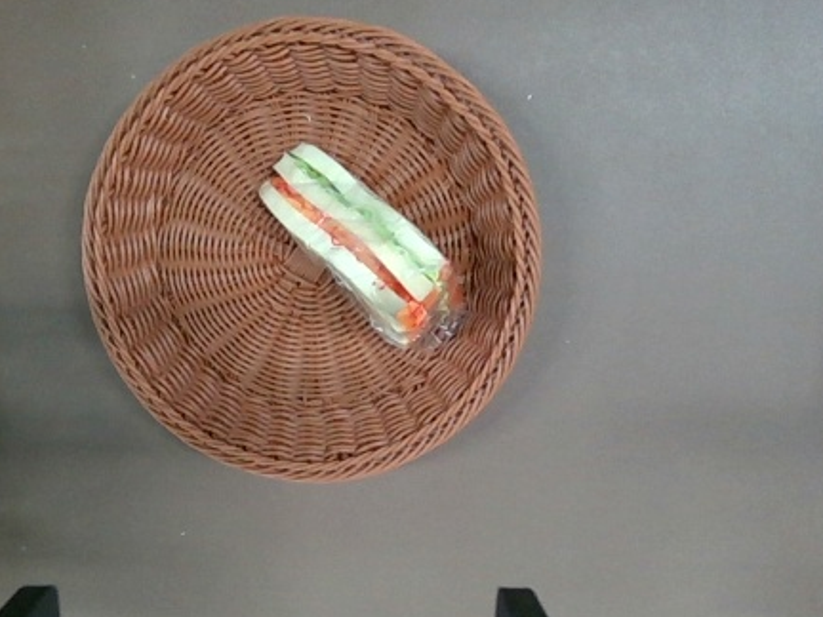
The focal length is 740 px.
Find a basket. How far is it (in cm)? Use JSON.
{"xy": [202, 317], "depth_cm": 52.7}
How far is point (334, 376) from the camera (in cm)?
53.0
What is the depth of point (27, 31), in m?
0.500
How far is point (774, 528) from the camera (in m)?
0.542
